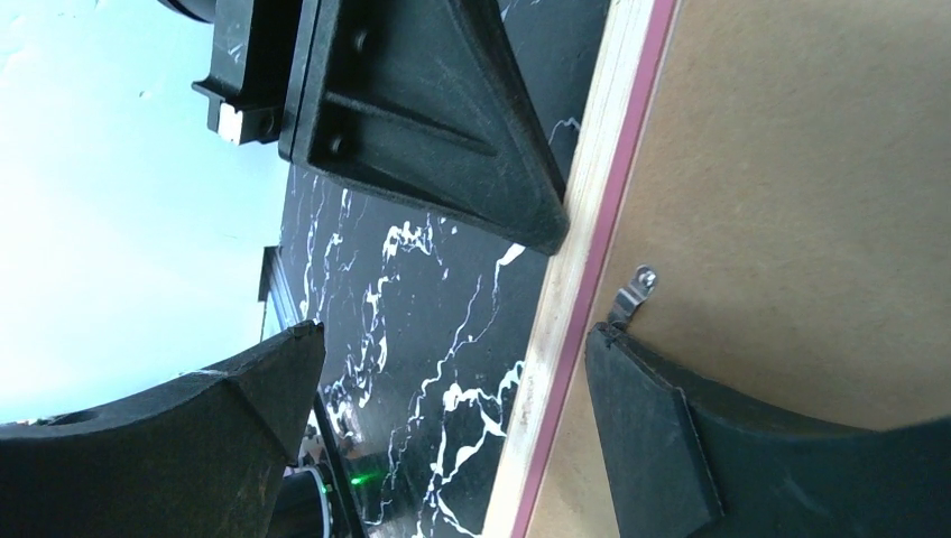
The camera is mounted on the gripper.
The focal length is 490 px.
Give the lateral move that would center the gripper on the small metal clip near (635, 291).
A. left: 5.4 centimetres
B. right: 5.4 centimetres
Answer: B.
